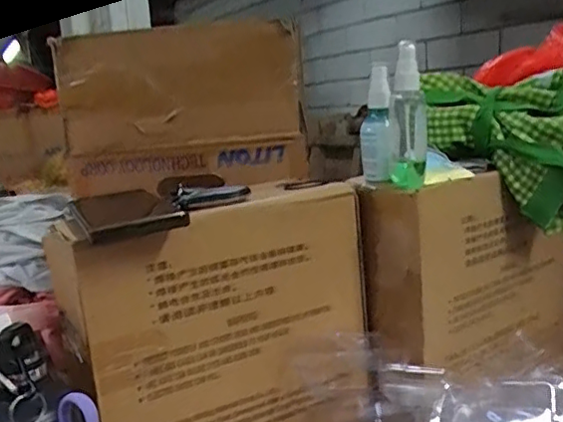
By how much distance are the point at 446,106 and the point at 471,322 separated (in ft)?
0.788

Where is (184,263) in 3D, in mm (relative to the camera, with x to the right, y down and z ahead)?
(-85, 46, 514)

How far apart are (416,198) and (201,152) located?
0.327 meters

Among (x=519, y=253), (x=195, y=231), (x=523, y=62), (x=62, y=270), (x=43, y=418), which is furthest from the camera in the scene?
(x=523, y=62)

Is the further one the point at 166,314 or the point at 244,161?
the point at 244,161

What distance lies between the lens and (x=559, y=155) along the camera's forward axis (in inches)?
23.40

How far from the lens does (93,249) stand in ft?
1.524

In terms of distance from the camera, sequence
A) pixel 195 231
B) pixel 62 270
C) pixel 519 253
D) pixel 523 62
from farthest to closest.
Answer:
1. pixel 523 62
2. pixel 519 253
3. pixel 62 270
4. pixel 195 231

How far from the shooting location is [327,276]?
1.936 ft

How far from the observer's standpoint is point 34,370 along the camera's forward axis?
42.7cm

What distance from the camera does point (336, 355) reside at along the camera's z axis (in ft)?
1.964

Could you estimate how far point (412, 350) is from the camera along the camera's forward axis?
0.580 m

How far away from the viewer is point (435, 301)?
0.584m

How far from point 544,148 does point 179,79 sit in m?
0.488

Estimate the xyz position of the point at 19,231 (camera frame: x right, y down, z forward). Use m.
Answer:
(-0.286, 0.022, 0.638)

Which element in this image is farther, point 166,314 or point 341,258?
point 341,258

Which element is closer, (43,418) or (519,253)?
(43,418)

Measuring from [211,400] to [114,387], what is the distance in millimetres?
95

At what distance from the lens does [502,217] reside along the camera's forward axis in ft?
2.087

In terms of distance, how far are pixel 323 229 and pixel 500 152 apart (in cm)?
21.3

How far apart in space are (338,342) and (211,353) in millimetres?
137

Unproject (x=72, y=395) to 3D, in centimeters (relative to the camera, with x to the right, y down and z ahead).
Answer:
(-12.9, 11.4, 36.1)

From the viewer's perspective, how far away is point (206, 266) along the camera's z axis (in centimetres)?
52.7
